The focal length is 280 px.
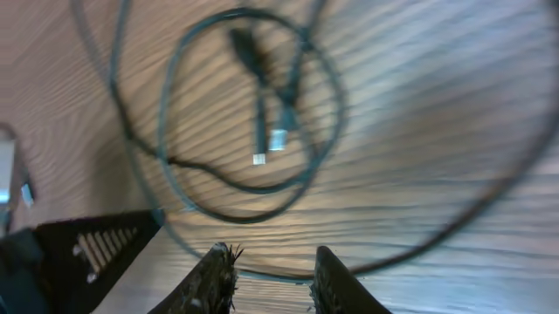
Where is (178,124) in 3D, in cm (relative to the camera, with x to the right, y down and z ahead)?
(-7.7, -2.4, 22.1)

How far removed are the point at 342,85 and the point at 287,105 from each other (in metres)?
0.035

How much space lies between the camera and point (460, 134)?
13.3 cm

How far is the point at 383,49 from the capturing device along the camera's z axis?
0.143 m

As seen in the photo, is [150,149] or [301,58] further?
[150,149]

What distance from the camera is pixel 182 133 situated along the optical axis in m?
0.220

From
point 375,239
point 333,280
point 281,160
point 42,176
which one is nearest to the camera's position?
point 333,280

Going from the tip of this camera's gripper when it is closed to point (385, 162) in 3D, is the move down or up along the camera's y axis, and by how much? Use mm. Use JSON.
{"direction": "up", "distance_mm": 31}

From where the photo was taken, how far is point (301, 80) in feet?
0.545

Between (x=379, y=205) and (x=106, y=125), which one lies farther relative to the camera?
(x=106, y=125)

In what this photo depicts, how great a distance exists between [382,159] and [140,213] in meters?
0.191

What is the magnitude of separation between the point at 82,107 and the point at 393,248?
0.305m

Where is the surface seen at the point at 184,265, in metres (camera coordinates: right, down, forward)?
(-0.081, 0.096, 0.247)

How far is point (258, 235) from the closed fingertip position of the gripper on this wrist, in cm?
11.0

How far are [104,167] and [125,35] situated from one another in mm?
130

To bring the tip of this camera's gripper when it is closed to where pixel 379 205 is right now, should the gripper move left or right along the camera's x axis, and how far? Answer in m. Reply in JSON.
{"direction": "right", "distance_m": 0.057}

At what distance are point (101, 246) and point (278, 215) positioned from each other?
133 millimetres

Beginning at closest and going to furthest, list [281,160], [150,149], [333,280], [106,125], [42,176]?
1. [333,280]
2. [281,160]
3. [150,149]
4. [106,125]
5. [42,176]

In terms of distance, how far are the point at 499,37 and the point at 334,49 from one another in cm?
7.2

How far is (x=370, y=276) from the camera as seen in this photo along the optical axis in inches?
6.55

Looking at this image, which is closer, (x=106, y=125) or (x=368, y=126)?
(x=368, y=126)

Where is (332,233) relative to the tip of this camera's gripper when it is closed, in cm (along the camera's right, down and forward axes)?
(3.4, 1.3, 7.9)

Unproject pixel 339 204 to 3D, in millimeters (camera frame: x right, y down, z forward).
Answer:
(37, 29, 168)

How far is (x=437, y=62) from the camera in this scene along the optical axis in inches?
5.21

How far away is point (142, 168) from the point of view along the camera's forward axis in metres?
0.251

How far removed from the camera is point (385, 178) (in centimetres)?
15.3

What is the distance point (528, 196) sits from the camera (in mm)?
125
